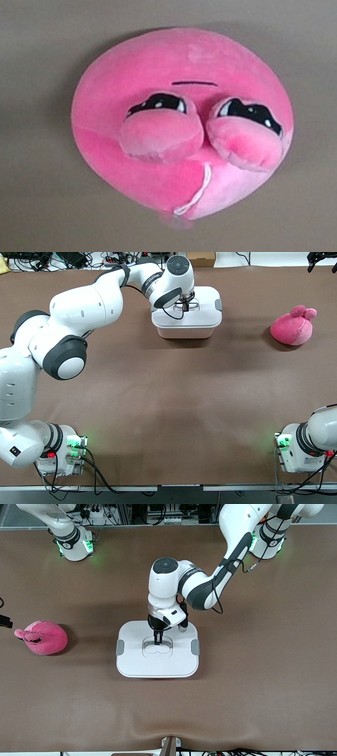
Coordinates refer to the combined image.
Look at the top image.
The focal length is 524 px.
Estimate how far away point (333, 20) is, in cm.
49.0
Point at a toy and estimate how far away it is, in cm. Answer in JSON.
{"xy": [182, 121], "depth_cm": 32.7}
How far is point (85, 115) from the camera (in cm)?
41.6
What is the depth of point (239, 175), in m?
0.376
